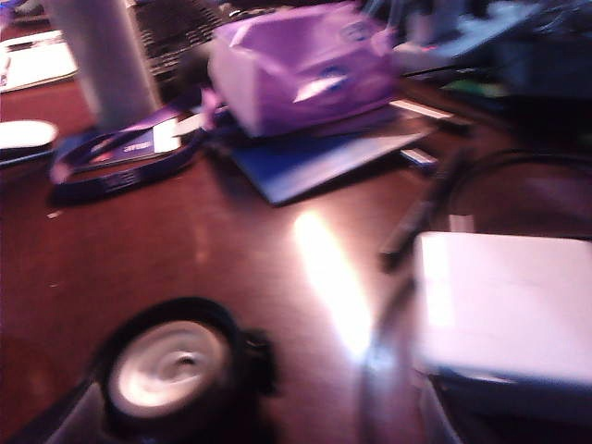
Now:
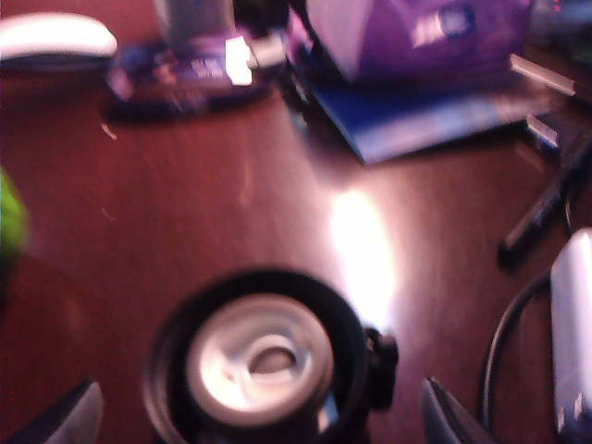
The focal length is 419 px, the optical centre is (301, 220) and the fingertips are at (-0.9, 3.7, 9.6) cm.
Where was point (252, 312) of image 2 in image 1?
[161, 336]
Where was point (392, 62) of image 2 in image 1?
[284, 116]
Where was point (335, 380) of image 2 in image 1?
[226, 374]
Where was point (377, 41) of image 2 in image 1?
[267, 101]
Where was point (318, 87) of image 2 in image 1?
[231, 146]
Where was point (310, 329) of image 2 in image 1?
[205, 340]
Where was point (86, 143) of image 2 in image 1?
[35, 226]
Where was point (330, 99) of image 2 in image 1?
[242, 155]
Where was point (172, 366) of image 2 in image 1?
[100, 389]
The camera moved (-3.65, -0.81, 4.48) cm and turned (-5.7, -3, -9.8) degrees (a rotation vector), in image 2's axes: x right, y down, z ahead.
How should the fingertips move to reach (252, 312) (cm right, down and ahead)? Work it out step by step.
In image 1: (161, 336)
Lens distortion: small
With the camera's turn undone = (161, 336) rotated by (5.7, 3, 9.8) degrees = (174, 268)
Parallax in x = 174 - 252 = -78 px
Pixels from centre = 174 - 301 = -127 px
Depth = (focal length * move right - pixels from centre * move ahead) / parallax = (419 * (-3.65) - (-127) * 4.48) / (-78) = (-1529.35 - (-568.96)) / (-78) = -960.39 / (-78) = 12.3 cm
Right of the camera = (x - centre x) * depth / focal length = (252 - 301) * 12.3 / 419 = -1.4 cm
Down from the camera = (y - centre y) * depth / focal length = (312 - 220) * 12.3 / 419 = 2.7 cm
From the fingertips = (right, down, depth) - fingertips = (-1.4, 2.7, 12.3) - (-0.9, 3.7, 9.6) = (-0.5, -1.0, 2.7) cm
Is that point where the fingertips would close? no
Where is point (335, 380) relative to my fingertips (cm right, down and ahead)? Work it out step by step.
In image 1: (226, 374)
Lens distortion: small
With the camera's turn undone = (226, 374) rotated by (5.7, 3, 9.8) degrees = (230, 315)
Parallax in x = 230 - 335 = -105 px
Pixels from centre = 230 - 301 = -71 px
Depth = (focal length * move right - pixels from centre * move ahead) / parallax = (419 * (-3.65) - (-71) * 4.48) / (-105) = (-1529.35 - (-318.08)) / (-105) = -1211.27 / (-105) = 11.5 cm
Right of the camera = (x - centre x) * depth / focal length = (335 - 301) * 11.5 / 419 = 0.9 cm
Down from the camera = (y - centre y) * depth / focal length = (380 - 220) * 11.5 / 419 = 4.4 cm
From the fingertips = (right, down, depth) - fingertips = (0.9, 4.4, 11.5) - (-0.9, 3.7, 9.6) = (1.8, 0.7, 1.9) cm
Is that point where the fingertips would close? maybe
